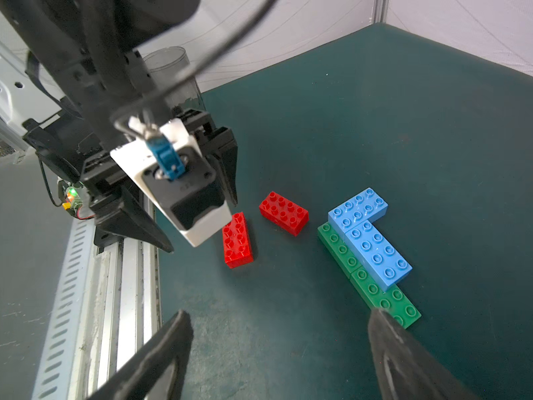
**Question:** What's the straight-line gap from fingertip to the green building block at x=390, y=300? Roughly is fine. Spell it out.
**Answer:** Nineteen centimetres.

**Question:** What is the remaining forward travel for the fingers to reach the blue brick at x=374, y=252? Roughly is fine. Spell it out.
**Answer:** Thirteen centimetres.

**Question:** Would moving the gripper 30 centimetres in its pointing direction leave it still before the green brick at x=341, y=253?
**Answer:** No.

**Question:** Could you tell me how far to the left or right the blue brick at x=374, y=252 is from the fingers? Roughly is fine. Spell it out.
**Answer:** Right eleven centimetres.

